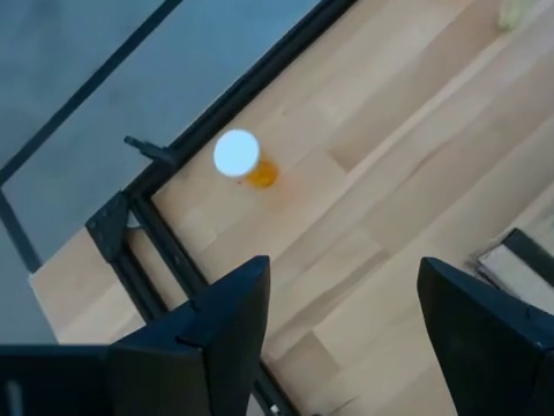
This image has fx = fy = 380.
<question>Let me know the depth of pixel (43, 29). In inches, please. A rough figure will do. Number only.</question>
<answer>76</answer>
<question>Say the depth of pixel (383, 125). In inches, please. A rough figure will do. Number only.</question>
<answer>15</answer>
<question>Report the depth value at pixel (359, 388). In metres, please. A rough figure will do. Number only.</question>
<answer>0.34</answer>
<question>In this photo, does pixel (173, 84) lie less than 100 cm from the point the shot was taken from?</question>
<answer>no</answer>
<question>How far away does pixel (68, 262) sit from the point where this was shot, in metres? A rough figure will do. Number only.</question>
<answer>0.49</answer>
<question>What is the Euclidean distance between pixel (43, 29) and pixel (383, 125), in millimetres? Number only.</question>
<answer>2144</answer>
